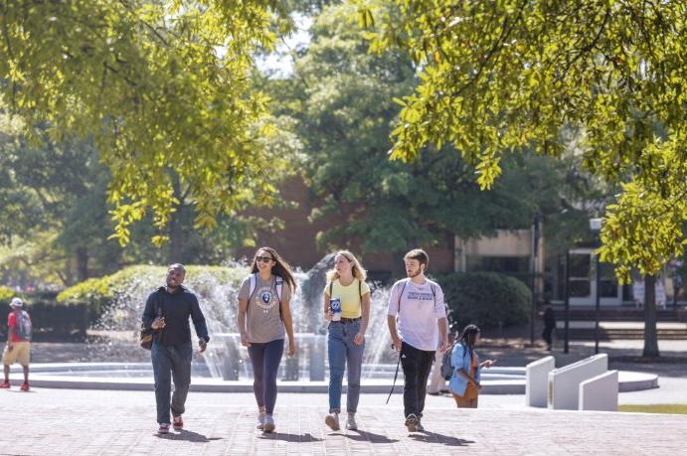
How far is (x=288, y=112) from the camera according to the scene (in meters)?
45.2

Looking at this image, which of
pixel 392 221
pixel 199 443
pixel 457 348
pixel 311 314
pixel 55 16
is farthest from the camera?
pixel 392 221

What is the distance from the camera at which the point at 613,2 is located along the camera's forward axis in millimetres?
11141

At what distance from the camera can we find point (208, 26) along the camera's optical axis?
480 inches

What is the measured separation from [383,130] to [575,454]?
3048cm

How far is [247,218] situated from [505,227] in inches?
388

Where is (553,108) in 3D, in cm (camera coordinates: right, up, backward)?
(185, 105, -1211)

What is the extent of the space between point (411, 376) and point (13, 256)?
5644 centimetres

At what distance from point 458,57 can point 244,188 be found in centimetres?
2762

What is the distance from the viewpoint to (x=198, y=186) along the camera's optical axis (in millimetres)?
10078

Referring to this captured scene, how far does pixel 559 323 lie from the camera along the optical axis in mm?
49906

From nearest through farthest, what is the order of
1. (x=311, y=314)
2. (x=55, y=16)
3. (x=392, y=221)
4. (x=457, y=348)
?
1. (x=55, y=16)
2. (x=457, y=348)
3. (x=311, y=314)
4. (x=392, y=221)

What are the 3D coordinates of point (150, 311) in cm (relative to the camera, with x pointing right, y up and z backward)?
(-174, -75, -1238)

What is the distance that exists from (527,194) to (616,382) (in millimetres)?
25016

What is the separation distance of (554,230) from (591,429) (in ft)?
99.8

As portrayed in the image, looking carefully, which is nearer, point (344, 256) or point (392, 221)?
point (344, 256)

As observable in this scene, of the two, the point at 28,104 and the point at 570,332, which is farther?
the point at 570,332

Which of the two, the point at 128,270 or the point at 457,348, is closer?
the point at 457,348

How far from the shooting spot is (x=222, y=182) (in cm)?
1073

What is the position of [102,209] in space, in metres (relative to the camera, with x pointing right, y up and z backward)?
(-7.99, 0.63, -45.53)

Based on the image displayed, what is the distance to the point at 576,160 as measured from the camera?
39500mm

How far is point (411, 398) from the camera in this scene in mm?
12273

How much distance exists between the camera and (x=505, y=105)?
1197cm
